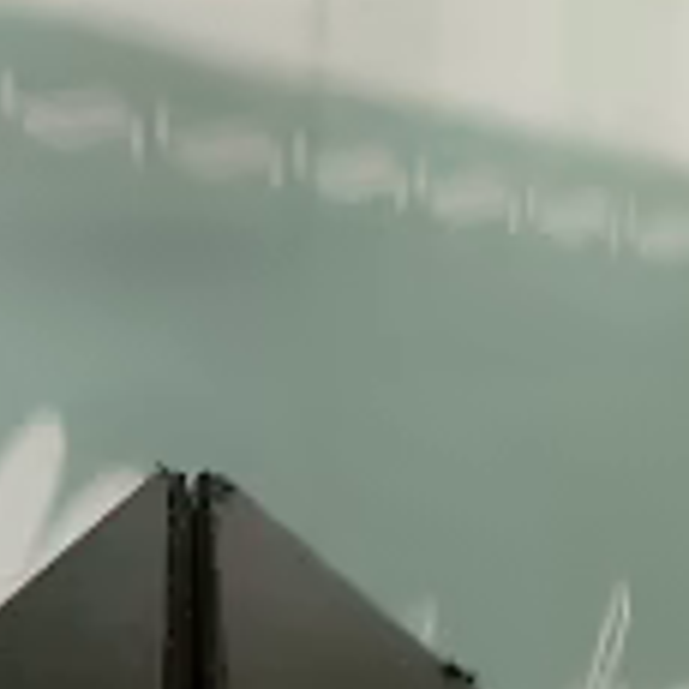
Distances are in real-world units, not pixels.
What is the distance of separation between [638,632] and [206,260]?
159 mm

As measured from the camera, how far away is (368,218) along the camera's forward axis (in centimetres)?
33.0

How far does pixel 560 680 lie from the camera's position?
365mm

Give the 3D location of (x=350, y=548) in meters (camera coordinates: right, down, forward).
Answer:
(0.001, 0.046, 0.327)

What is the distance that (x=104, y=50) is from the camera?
28.9 centimetres

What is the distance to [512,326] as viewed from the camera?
0.36 metres

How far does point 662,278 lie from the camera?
0.39 m

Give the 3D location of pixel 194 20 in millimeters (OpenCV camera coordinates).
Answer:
(-32, -69, 301)

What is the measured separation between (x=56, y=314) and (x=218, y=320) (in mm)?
38

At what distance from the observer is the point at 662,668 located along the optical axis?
0.39 meters

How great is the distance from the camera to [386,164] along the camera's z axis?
1.092 ft

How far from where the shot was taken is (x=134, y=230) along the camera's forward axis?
0.965 ft

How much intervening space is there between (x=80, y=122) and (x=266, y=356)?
0.07 meters

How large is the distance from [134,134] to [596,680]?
0.18 m

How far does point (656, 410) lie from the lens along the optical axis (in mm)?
387

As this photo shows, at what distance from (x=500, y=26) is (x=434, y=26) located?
21 mm

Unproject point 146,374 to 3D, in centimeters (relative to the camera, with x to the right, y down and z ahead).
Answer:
(-4.1, 0.6, 29.6)

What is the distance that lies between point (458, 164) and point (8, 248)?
0.12 metres
